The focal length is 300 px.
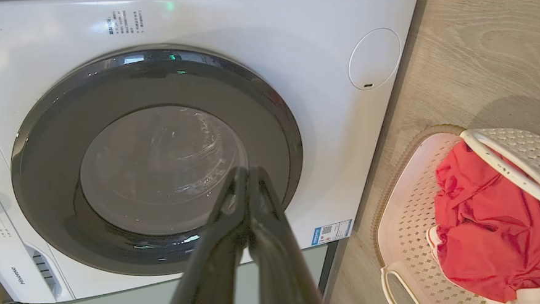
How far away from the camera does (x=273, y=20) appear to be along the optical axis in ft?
1.50

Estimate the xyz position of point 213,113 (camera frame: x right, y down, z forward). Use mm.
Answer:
(-94, -63, 492)

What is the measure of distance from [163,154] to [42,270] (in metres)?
0.34

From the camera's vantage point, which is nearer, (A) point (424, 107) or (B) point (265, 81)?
(B) point (265, 81)

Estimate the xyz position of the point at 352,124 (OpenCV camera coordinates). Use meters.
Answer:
(0.165, -0.056, 0.626)

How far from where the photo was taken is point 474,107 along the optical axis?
0.49 m

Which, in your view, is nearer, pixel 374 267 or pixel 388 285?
pixel 388 285

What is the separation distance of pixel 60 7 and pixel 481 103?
0.61 m

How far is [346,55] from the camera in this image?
533mm

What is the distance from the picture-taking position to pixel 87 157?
47.9 centimetres

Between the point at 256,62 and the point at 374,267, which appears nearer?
the point at 256,62

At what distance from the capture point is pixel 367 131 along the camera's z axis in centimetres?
65.3

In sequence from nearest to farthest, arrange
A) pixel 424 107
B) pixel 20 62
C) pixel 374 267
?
1. pixel 20 62
2. pixel 424 107
3. pixel 374 267

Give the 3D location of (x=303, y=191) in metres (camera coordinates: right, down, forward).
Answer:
(0.071, 0.084, 0.686)

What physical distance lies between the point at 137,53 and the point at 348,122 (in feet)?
1.36

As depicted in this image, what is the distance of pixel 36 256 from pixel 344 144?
64.0 cm

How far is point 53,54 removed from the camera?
0.38 metres

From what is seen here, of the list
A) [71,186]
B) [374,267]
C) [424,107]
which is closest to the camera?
[71,186]

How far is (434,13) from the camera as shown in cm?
53.0

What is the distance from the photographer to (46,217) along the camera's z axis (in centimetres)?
47.9

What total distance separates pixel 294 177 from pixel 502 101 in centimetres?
34.9

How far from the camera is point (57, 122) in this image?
402 mm

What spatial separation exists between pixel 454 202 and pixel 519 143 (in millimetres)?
122
